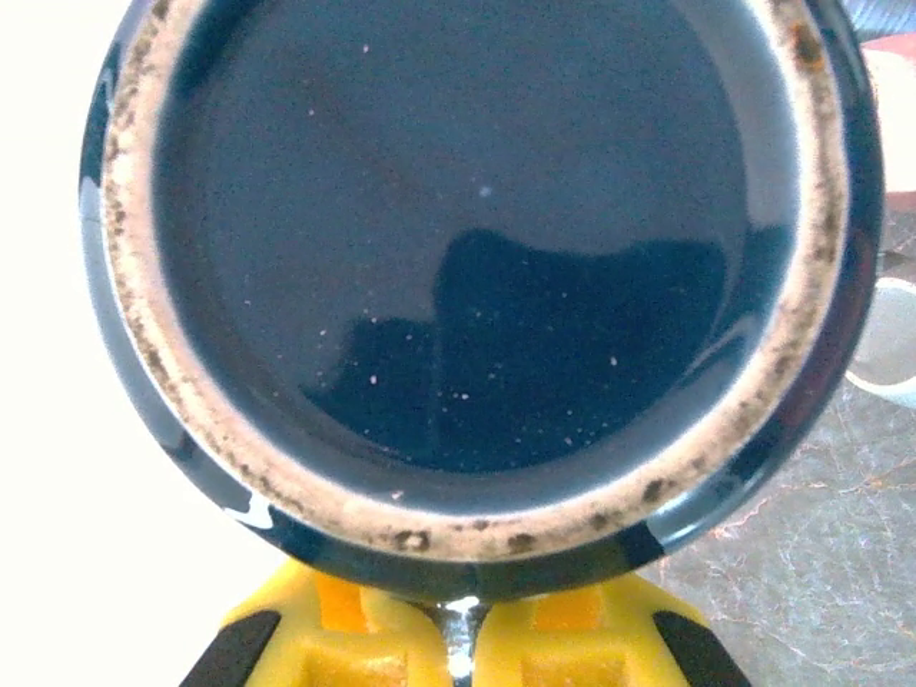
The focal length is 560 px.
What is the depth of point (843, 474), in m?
0.378
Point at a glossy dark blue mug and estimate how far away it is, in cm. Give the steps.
Location: (478, 294)
Endpoints: (95, 299), (868, 299)
Size in the image = 868 − 95 = 773 px
Actual size ≈ 7.2 cm
Depth = focal length × actual size / size in the image = 560 × 7.2 / 773 = 5.2 cm
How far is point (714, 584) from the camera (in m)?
0.499
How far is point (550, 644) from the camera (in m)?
0.058
